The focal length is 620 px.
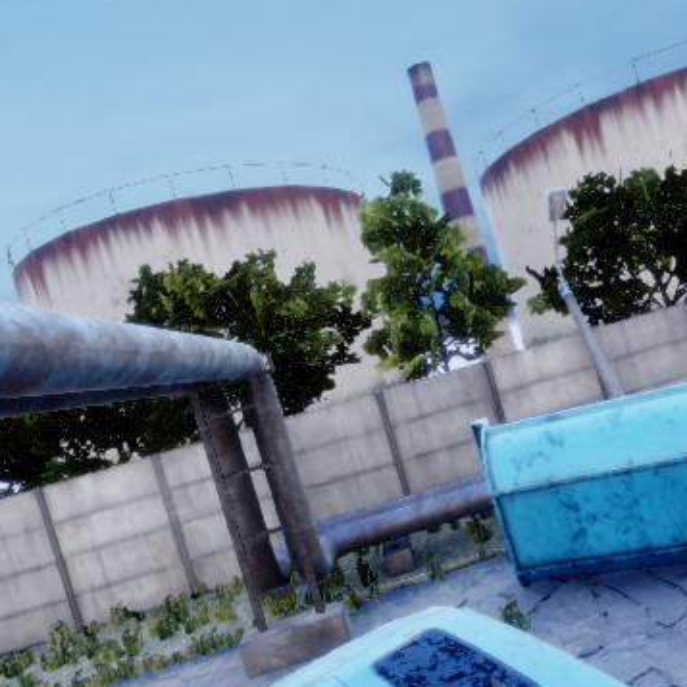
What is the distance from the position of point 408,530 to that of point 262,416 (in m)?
4.41

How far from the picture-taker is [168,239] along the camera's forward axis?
263 ft

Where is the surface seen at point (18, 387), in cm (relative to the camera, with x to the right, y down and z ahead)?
(-184, 27, 386)

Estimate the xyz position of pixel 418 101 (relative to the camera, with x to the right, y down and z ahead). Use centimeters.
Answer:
(976, -2984, 7707)

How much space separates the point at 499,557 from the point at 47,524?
1120cm

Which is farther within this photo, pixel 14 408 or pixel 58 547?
pixel 58 547

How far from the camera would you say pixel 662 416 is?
8.44m

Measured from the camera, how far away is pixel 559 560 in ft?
29.5

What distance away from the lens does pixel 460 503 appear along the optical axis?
12679mm

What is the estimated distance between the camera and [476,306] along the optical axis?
2008 cm

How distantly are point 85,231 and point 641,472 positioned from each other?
83246 millimetres

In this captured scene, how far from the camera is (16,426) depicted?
22802 mm

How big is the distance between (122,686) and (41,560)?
5662 millimetres

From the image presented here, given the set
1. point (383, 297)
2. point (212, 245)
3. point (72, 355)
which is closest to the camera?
point (72, 355)

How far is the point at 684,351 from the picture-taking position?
1545cm

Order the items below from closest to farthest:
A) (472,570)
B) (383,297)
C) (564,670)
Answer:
(564,670)
(472,570)
(383,297)

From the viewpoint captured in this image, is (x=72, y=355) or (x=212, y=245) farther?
(x=212, y=245)

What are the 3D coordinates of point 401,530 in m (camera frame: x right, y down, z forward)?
(1.27, 3.95, 12.73)

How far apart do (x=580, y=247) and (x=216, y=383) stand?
13095mm

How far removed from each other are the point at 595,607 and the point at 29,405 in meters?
7.87

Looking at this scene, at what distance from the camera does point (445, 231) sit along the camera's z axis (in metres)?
22.3

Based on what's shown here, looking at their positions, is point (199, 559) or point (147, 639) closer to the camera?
point (147, 639)

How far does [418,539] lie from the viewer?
14786mm
